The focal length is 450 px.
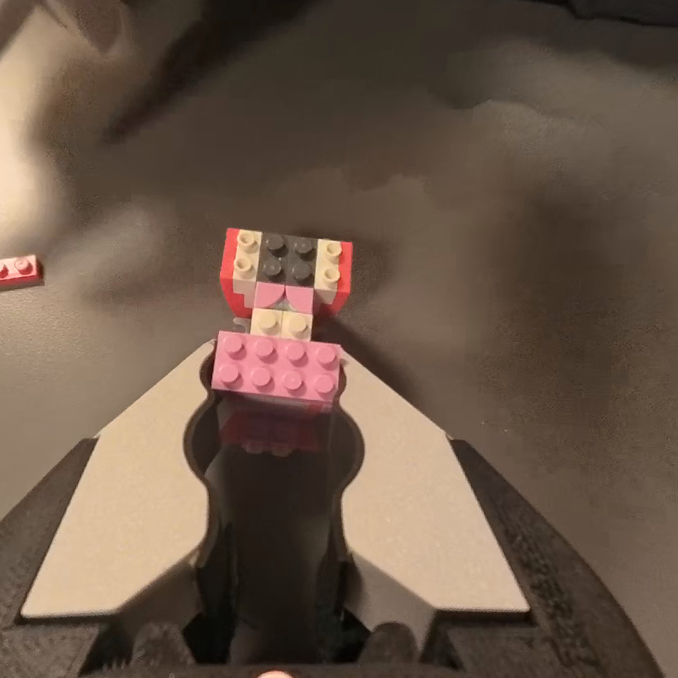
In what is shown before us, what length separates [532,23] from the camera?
24.3 cm

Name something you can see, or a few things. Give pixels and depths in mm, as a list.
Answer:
- small red brick (15,272): 145 mm
- brick model (281,318): 121 mm
- grey table (557,323): 179 mm

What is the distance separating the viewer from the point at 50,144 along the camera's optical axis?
0.562 ft

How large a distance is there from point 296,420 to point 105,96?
158 millimetres

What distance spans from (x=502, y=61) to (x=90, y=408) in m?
0.229

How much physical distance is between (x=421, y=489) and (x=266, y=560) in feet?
0.227

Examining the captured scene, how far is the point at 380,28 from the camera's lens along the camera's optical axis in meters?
0.226

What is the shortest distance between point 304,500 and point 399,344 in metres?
0.064

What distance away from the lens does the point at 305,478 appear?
13.8cm

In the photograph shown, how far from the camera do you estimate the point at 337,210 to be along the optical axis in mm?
183

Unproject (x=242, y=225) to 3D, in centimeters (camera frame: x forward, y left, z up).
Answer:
(17.2, 3.8, 4.1)

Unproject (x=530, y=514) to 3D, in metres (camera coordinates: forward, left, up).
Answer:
(0.080, -0.033, -0.031)

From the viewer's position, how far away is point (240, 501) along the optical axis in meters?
0.132

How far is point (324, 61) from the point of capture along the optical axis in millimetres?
213

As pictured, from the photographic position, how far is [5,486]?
0.120m
